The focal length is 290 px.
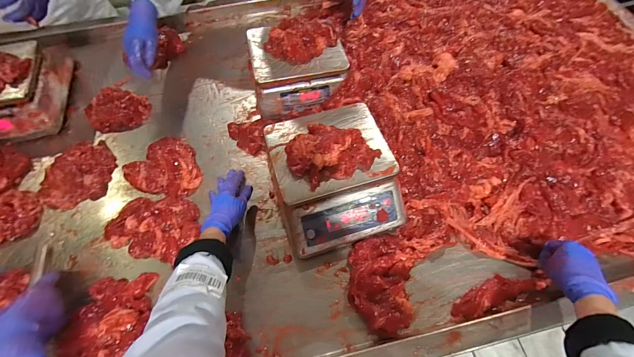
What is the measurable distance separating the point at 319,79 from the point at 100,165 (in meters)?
0.538

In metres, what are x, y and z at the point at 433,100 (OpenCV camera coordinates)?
(0.257, -0.171, 0.649)

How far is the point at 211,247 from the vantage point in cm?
44.6

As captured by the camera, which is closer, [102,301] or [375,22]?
[102,301]

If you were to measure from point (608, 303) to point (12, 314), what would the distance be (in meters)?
0.836

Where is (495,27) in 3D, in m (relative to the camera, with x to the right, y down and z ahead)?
(0.482, -0.406, 0.794)

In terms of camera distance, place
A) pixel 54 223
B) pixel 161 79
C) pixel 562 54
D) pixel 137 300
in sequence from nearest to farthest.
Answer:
pixel 137 300, pixel 54 223, pixel 562 54, pixel 161 79

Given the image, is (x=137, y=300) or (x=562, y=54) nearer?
(x=137, y=300)

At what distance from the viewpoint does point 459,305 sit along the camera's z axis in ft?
1.705

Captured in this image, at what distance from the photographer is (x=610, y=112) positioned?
60.7 cm

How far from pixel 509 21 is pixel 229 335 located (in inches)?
39.43

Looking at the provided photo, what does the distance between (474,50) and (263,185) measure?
1.988ft

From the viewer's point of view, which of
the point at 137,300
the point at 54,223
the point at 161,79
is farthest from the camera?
the point at 161,79

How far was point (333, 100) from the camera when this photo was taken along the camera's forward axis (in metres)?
0.694

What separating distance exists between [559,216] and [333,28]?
62.9 cm

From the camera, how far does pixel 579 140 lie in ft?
1.964

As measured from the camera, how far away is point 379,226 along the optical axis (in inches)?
22.27

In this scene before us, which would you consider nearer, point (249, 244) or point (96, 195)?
point (249, 244)

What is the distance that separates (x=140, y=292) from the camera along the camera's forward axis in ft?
1.758

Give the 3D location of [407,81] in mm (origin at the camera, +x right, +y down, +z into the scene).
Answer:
(210, -225, 684)

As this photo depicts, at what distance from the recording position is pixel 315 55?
2.252ft

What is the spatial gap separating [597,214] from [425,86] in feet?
1.387

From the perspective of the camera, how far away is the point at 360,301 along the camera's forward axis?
50.7 centimetres
